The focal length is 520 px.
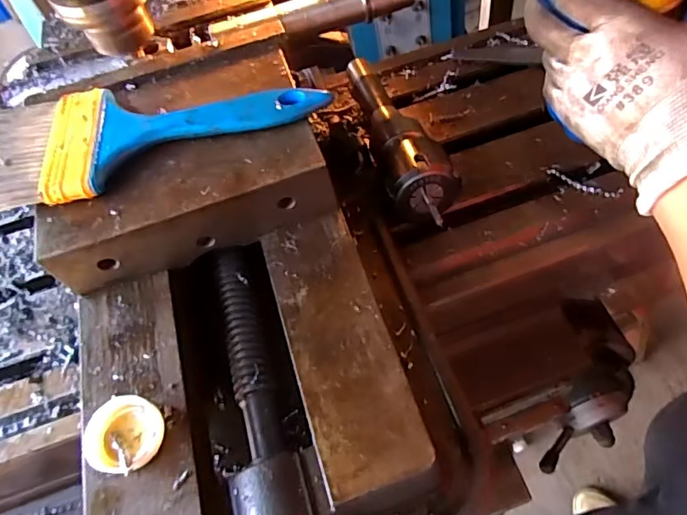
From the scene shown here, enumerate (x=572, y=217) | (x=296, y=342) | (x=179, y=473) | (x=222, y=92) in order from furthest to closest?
(x=572, y=217)
(x=222, y=92)
(x=296, y=342)
(x=179, y=473)

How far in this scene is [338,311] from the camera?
0.272 metres

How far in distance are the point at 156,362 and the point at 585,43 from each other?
0.957 feet

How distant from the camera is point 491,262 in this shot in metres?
0.353

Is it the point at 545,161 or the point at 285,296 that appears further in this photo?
the point at 545,161

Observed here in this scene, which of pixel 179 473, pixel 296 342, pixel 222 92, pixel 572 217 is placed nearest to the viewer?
pixel 179 473

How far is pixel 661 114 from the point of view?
0.888 ft

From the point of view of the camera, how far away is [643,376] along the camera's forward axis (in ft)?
4.040

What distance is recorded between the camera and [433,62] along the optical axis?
1.521 ft

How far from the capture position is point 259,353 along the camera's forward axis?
0.294 metres

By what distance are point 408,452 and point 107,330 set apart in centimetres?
17.1

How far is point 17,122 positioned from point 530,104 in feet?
1.162

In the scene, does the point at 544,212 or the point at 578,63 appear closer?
the point at 578,63

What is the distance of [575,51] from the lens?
289mm

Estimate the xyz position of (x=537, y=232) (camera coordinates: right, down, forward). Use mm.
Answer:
(139, -18, 361)

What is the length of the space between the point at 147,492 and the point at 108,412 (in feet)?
0.133

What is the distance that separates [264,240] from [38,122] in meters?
0.140

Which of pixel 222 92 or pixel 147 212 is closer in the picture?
pixel 147 212

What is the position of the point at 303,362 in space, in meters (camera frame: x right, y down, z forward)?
(-0.019, 0.052, 0.261)

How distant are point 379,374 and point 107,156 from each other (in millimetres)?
182

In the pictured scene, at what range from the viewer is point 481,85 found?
0.437 m

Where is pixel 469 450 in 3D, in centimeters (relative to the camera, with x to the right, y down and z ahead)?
(7.0, 10.6, 28.3)

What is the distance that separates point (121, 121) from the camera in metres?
0.297
